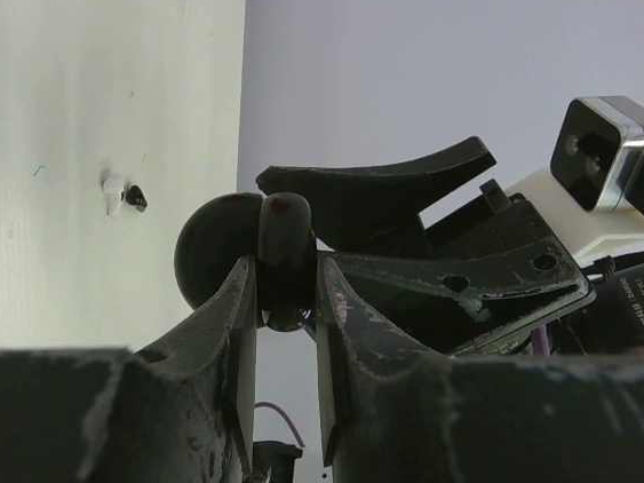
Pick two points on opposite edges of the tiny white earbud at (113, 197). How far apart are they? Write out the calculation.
Real size ~ 3.1 cm
Endpoints: (113, 174), (113, 216)
Size in pixels = 216 - 174 = 42 px
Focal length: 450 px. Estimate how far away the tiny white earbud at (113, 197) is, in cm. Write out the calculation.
Distance from the camera = focal length * real size / size in pixels = 450 * 3.1 / 42 = 33.2 cm
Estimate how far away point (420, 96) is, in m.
0.760
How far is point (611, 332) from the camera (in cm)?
21.5
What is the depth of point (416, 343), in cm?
8.0
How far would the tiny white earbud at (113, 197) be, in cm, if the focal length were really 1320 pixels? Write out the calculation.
Distance from the camera = focal length * real size / size in pixels = 1320 * 3.1 / 42 = 97.4 cm
